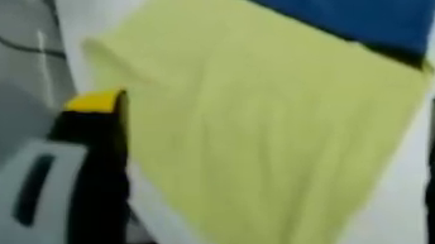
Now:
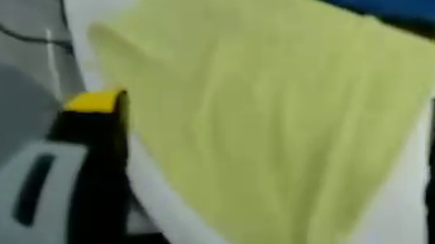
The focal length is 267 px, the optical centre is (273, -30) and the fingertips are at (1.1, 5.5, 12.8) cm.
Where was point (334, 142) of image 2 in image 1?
[317, 162]
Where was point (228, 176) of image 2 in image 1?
[216, 190]
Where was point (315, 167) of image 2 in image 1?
[299, 186]
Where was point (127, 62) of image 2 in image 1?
[119, 76]
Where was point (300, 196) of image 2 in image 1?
[283, 211]
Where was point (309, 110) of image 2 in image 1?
[294, 132]
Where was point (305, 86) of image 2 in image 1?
[291, 109]
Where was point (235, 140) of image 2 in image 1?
[223, 158]
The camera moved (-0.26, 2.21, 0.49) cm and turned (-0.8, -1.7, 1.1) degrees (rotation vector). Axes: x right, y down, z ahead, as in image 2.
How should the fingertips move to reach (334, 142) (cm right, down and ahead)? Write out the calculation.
Same point in image 1: (317, 162)
Lens distortion: too large to triangulate
Depth ≈ 15.8 cm
Right of the camera ≈ 4.3 cm
Down from the camera ≈ 12.3 cm
From the fingertips = (right, down, depth) − fingertips = (4.3, 12.3, 15.8) − (1.1, 5.5, 12.8) = (3.2, 6.8, 3.0) cm
Between the fingers? no
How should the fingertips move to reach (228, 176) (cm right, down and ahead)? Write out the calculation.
Same point in image 1: (216, 190)
Lens distortion: too large to triangulate
Depth ≈ 14.7 cm
Right of the camera ≈ -3.3 cm
Down from the camera ≈ 14.8 cm
From the fingertips = (right, down, depth) − fingertips = (-3.3, 14.8, 14.7) − (1.1, 5.5, 12.8) = (-4.4, 9.3, 1.9) cm
Between the fingers? no
